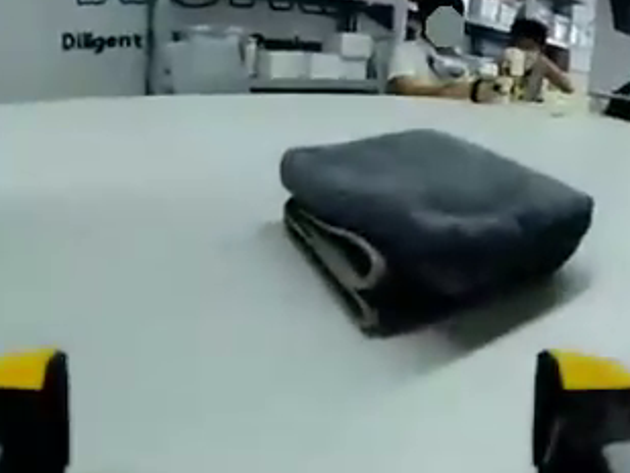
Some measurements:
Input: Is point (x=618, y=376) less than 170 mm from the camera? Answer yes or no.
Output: Yes
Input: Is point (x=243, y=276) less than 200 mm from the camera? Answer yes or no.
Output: No
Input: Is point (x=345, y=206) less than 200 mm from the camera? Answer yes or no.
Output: No
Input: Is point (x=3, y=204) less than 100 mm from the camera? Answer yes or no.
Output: No
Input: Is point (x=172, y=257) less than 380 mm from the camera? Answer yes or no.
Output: Yes
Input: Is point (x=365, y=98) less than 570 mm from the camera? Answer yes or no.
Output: No
